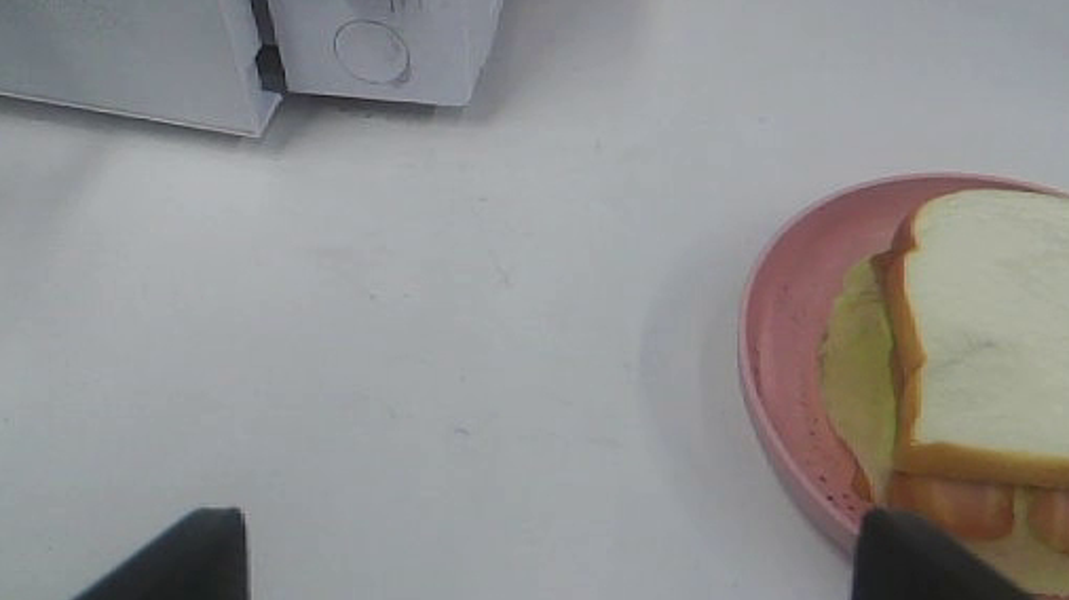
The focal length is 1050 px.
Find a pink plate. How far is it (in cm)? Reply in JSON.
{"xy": [844, 229], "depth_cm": 46.6}
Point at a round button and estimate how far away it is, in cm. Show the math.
Pixel: (370, 49)
Edge pixels: (334, 52), (408, 52)
Span in pixels = 408 − 334 = 74 px
Actual span ≈ 3.6 cm
Depth = focal length × actual span ÷ span in pixels = 1050 × 3.6 ÷ 74 = 51.1 cm
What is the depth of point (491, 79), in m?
0.56
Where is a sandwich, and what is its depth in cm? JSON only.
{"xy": [1013, 394], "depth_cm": 37.4}
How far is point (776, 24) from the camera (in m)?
0.60
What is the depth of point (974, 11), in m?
0.61
